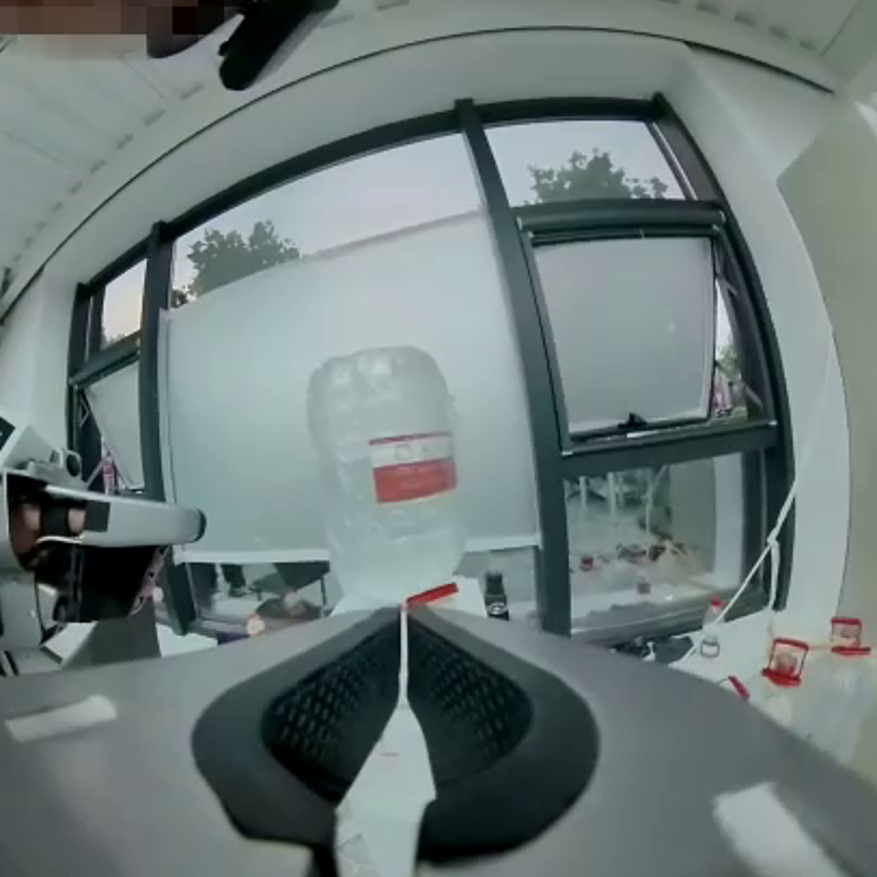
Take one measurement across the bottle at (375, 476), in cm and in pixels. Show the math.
Real span ≈ 22.0 cm
Endpoints: (323, 483), (455, 467)
Span in the image = √((455 - 323)² + (483 - 467)²) = 133 px
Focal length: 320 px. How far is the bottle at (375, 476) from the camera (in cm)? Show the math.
Depth = focal length · real span / span in the image = 320 · 22.0 / 133 = 52.9 cm
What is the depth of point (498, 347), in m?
1.056
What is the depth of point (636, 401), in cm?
105.5
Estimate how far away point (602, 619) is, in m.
1.042
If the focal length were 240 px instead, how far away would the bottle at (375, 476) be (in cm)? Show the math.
Depth = focal length · real span / span in the image = 240 · 22.0 / 133 = 39.7 cm
